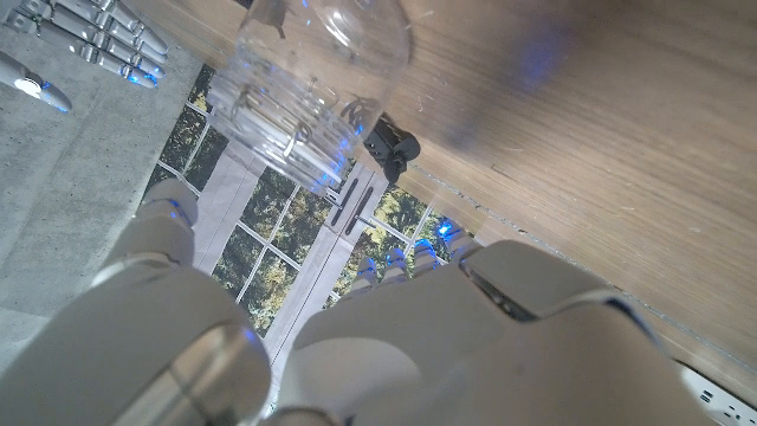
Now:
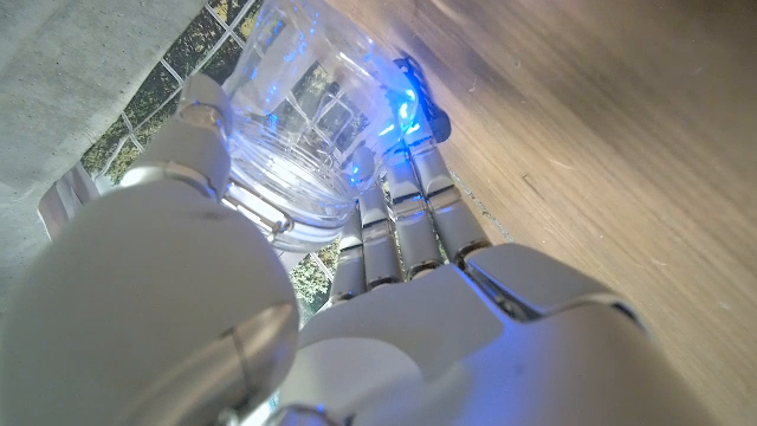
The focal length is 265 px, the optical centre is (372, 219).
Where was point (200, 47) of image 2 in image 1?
[189, 140]
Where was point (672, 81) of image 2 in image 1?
[554, 68]
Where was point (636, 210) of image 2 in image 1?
[587, 169]
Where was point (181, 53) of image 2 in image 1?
[174, 150]
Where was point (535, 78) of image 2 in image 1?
[461, 89]
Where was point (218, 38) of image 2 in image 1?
[202, 127]
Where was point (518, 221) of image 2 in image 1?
[507, 206]
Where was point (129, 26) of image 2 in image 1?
[125, 143]
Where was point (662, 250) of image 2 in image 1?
[624, 196]
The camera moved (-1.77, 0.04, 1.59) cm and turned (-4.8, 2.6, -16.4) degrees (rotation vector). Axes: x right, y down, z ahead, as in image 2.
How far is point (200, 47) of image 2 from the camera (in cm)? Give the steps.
Same point in image 1: (189, 140)
Lens distortion: small, but non-square pixels can throw off triangulation
Estimated depth ≈ 75.8 cm
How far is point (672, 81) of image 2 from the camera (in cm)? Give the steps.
Same point in image 1: (554, 68)
Lens distortion: small, but non-square pixels can throw off triangulation
Estimated depth ≈ 8.5 cm
